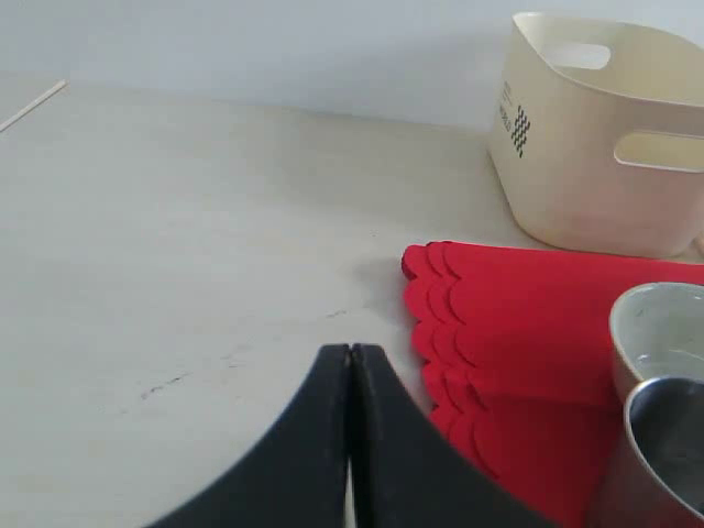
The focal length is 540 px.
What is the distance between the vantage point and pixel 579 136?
0.409 m

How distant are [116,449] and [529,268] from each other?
0.302 m

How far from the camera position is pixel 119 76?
660 millimetres

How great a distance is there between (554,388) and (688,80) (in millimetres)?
369

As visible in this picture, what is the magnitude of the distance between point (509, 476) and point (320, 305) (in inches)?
6.50

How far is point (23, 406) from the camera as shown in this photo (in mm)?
302

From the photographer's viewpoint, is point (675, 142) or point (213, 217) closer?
point (213, 217)

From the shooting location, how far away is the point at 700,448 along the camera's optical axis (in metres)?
0.262

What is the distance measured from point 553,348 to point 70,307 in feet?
1.062

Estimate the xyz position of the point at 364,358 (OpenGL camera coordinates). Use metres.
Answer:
(0.003, -0.024, -0.108)

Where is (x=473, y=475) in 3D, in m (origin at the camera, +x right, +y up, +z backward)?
(0.016, -0.030, -0.070)

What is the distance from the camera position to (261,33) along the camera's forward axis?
61.8 cm

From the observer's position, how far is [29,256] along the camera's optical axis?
15.88 inches

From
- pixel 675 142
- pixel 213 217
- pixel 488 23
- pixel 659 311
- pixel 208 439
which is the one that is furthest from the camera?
pixel 488 23

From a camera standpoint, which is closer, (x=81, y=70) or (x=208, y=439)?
(x=208, y=439)

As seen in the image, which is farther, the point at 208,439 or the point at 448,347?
the point at 448,347

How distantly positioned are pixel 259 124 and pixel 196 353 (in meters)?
0.346

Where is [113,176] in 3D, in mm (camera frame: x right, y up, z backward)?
(-218, 58, -504)

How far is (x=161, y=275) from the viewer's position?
1.308ft

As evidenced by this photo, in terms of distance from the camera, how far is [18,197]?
46.4cm

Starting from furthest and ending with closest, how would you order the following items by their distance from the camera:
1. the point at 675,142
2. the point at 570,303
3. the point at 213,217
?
the point at 675,142 → the point at 213,217 → the point at 570,303

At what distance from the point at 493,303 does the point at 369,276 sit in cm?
9.5

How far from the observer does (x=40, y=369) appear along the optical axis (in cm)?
32.3
